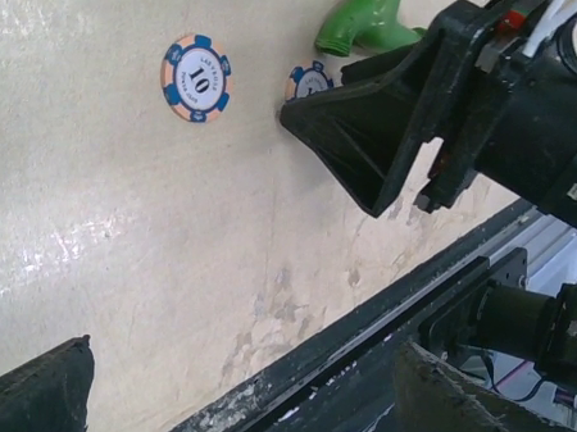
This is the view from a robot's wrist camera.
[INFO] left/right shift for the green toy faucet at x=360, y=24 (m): right: 0.059
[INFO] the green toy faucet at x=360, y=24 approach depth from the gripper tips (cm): 22.5
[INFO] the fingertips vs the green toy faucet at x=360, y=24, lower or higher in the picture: lower
